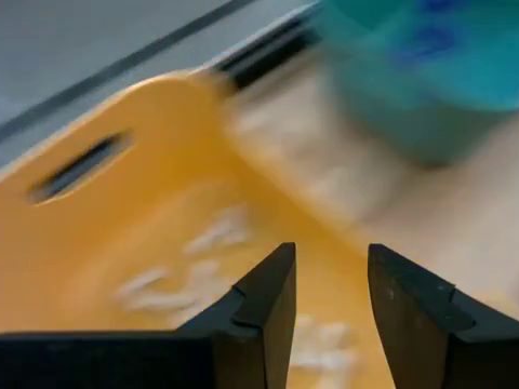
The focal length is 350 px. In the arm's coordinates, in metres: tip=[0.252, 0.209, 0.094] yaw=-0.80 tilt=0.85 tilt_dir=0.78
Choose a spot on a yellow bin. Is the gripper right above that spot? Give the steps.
Yellow bin: pixel (115, 226)
Spot straight below the gripper: (321, 315)
Error right in the picture ≈ -0.120 m
Error up in the picture ≈ 0.047 m
Picture right, in the arm's axes = (cos(yaw), sin(yaw)) = (cos(-0.80), sin(-0.80)) = (0.697, -0.717)
Picture up, in the arm's axes = (-sin(yaw), cos(yaw)) = (0.717, 0.697)
Move = error right × picture right + error up × picture up = -0.120 × (0.697, -0.717) + 0.047 × (0.717, 0.697) = (-0.050, 0.119) m
Target = tip + move = (0.252, 0.209) + (-0.050, 0.119) = (0.202, 0.328) m
Length of the move = √((-0.050)² + 0.119²) = 0.129 m
Lined up (within 0.02 m)? 0.129 ≥ 0.02, so no
